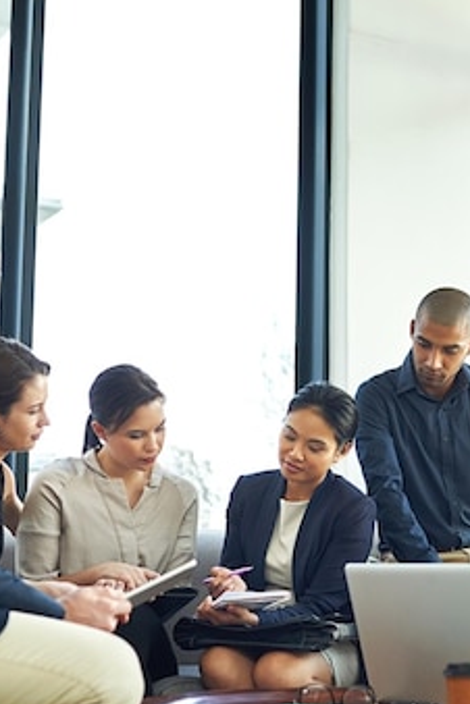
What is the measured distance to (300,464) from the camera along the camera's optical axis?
10.5ft

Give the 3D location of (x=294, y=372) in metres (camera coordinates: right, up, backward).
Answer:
(0.23, -0.08, -5.14)

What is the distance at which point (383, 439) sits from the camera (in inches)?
141

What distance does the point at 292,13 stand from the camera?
5395 millimetres

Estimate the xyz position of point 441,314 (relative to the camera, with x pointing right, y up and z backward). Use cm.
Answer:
(55, 10, -351)

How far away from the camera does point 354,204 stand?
5119mm

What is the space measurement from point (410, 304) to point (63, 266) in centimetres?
136

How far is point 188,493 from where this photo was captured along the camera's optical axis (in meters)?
3.29

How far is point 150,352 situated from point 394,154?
1.26 m

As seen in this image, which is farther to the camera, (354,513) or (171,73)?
(171,73)

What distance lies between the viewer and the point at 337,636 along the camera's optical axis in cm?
304

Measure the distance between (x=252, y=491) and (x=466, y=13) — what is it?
9.51ft

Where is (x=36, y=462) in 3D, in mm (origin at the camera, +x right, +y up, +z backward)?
(-674, -376, -4559)

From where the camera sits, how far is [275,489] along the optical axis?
328cm

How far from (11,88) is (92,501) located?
1.97m

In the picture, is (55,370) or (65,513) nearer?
(65,513)

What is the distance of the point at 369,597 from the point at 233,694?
0.39m

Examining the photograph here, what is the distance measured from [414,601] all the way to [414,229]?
3267 millimetres

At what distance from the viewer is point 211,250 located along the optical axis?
5060 millimetres

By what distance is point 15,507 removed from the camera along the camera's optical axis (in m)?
3.32

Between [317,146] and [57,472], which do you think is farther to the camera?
[317,146]
